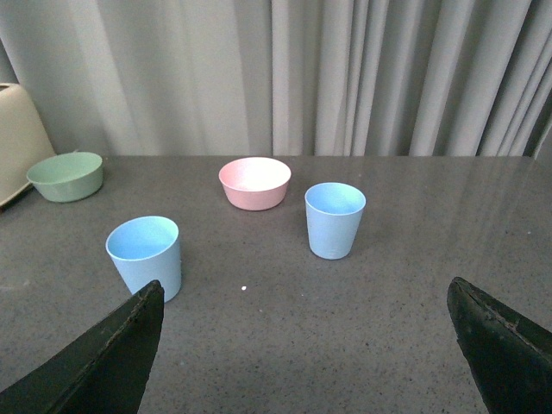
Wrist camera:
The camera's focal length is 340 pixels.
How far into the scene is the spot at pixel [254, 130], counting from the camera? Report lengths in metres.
0.72
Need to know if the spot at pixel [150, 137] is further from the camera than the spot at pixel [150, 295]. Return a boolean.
True
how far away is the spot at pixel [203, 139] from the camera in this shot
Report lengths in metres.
0.74
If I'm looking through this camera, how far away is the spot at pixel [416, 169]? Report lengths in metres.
0.70
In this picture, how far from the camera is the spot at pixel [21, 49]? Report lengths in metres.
0.64
